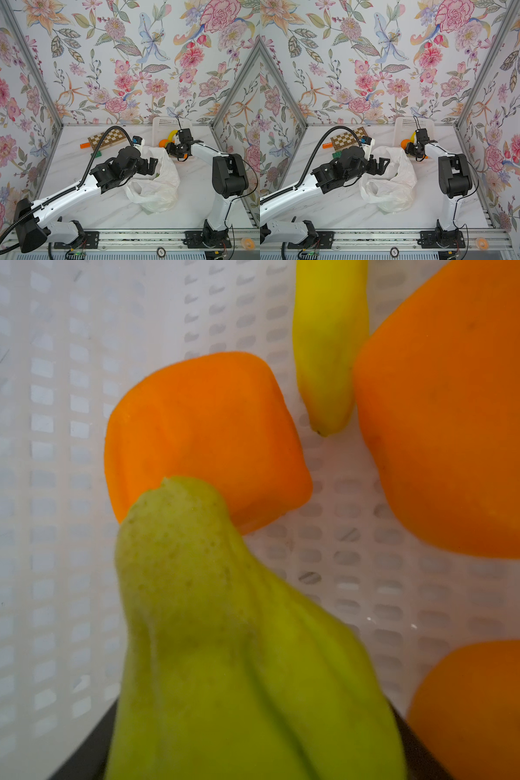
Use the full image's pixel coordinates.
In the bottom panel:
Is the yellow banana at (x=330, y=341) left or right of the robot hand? Right!
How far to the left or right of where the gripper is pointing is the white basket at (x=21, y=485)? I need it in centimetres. About 8.2 cm left, I think.
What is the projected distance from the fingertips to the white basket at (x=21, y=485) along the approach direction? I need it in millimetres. 39 mm in the pointing direction.
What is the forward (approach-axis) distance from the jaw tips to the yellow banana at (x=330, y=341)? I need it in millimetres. That'd be 48 mm.
